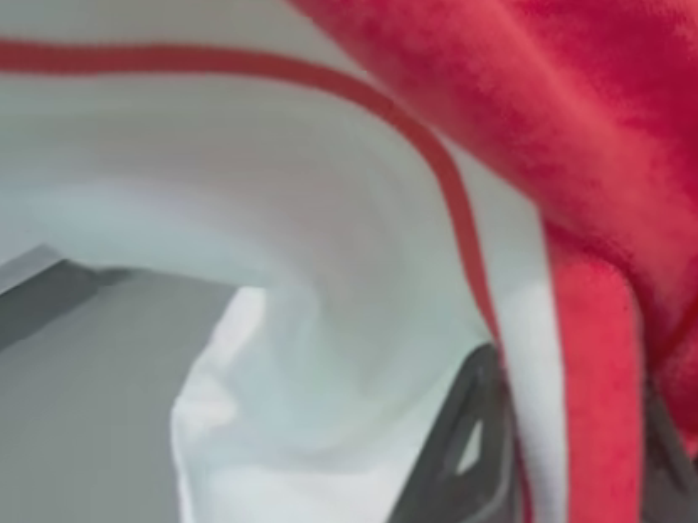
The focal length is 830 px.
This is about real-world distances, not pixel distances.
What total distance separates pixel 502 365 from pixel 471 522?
0.019m

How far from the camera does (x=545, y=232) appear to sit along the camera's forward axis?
7.6cm

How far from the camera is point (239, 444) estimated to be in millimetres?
123

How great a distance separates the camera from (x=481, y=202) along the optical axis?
80 mm

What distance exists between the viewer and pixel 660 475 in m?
0.071

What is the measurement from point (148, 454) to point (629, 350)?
0.556 metres

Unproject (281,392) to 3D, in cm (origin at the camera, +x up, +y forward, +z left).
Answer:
(-1.9, 12.1, 0.9)

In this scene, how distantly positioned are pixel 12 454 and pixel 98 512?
0.287 ft

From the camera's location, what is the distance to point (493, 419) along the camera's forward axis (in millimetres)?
81

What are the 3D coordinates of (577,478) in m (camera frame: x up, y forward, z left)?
(-0.019, 0.070, -0.020)

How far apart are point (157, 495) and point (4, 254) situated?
0.206m

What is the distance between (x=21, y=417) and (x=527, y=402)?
2.026ft

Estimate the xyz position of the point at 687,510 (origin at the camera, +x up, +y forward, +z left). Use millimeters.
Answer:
(-22, 67, -29)

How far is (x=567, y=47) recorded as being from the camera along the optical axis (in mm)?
76

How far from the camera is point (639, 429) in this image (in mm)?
71

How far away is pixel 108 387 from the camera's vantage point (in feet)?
2.098

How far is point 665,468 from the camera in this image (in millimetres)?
72
